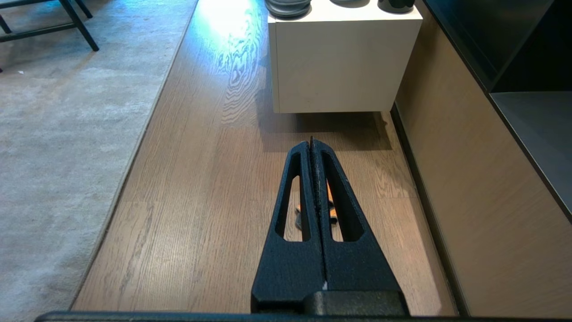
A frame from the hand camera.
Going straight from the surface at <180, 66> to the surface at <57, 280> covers 934 millimetres.
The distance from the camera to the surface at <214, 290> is 702 millimetres.
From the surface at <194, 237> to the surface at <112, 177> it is 359 millimetres.
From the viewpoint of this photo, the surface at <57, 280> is 707 millimetres away.
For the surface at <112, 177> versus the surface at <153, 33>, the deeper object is the surface at <153, 33>.
